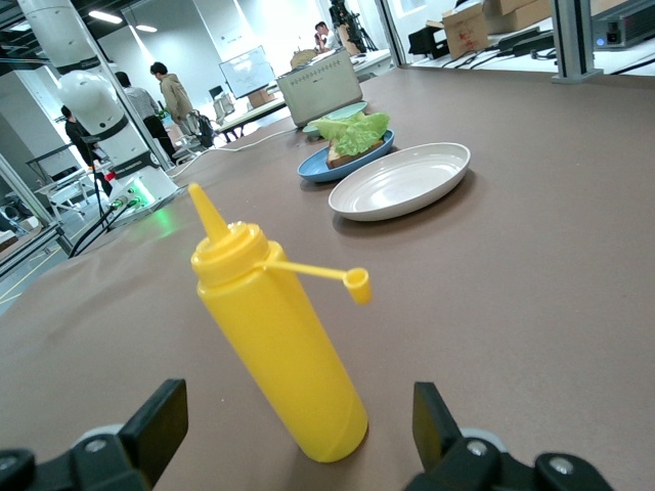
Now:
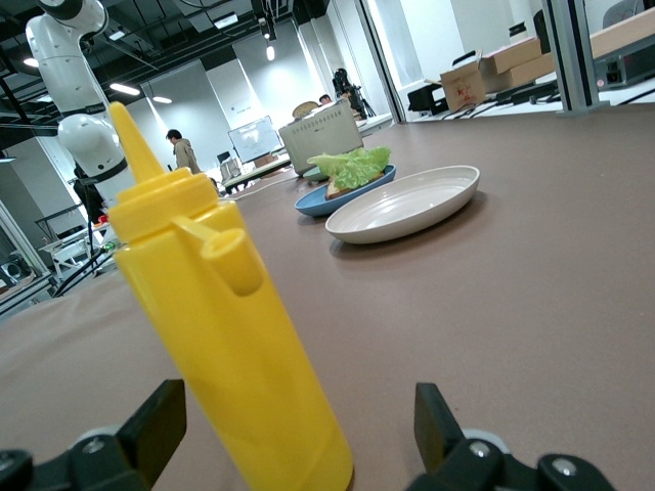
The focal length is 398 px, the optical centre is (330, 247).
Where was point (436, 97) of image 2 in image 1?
[438, 39]
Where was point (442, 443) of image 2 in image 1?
on the gripper
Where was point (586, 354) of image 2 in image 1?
[532, 344]
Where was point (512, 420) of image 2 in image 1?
[472, 393]
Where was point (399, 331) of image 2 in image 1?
[394, 314]
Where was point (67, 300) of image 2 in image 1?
[87, 260]
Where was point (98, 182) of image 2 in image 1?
[101, 140]
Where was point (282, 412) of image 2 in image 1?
[312, 397]
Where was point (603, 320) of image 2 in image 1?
[549, 315]
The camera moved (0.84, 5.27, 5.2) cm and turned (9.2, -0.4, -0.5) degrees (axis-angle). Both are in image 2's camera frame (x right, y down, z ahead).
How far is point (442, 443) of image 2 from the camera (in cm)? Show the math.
Same point in image 1: it moves with the camera, so can't triangulate
Depth ≈ 11.3 cm
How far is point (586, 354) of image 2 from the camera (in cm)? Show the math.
Same point in image 1: (532, 344)
Lens distortion: small
Corrected for the turn = (532, 344) rotated by (-9.2, 0.4, 0.5) degrees = (546, 418)
Disparity in y = 418 − 354 = 64 px
Pixels from centre = 418 − 247 = 171 px
Depth = (focal length × move down − pixels from centre × move ahead) / disparity = (398 × 5.27 − 171 × 5.2) / 64 = (2097.46 − 889.2) / 64 = 1208.26 / 64 = 18.9 cm
